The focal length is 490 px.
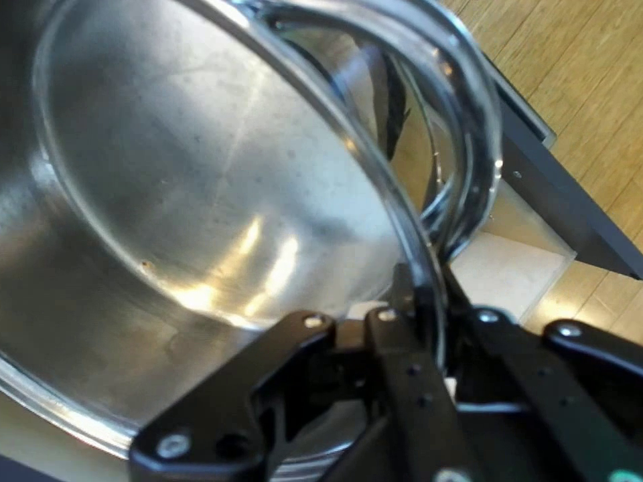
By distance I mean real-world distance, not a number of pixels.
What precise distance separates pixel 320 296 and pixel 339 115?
0.445 ft

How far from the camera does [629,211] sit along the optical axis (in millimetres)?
1357

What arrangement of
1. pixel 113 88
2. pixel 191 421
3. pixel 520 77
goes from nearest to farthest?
pixel 191 421, pixel 113 88, pixel 520 77

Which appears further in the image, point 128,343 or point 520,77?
point 520,77

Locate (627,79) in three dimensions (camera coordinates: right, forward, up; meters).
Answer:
(0.786, 1.256, 0.415)

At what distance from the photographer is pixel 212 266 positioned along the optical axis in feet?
0.880

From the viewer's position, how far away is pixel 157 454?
8.1cm

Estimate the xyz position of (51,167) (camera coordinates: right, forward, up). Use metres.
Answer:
(-0.135, 0.248, 0.037)

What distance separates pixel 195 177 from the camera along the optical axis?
0.246 meters

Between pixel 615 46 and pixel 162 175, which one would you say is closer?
pixel 162 175

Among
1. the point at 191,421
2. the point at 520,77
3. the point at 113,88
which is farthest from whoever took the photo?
the point at 520,77

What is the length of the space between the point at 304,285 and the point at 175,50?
124mm

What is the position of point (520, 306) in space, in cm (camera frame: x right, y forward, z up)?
(23.4, 57.4, -7.8)

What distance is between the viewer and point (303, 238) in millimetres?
245

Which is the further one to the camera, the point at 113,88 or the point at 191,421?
the point at 113,88

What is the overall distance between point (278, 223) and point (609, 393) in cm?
16.7

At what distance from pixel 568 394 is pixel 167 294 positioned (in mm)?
229

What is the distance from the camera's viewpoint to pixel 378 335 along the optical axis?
11.7cm

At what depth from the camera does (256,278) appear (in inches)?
10.38

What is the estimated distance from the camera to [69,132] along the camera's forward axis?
24.0 centimetres

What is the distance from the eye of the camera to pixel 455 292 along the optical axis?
145 mm

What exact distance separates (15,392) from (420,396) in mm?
220

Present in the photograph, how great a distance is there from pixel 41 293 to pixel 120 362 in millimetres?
53
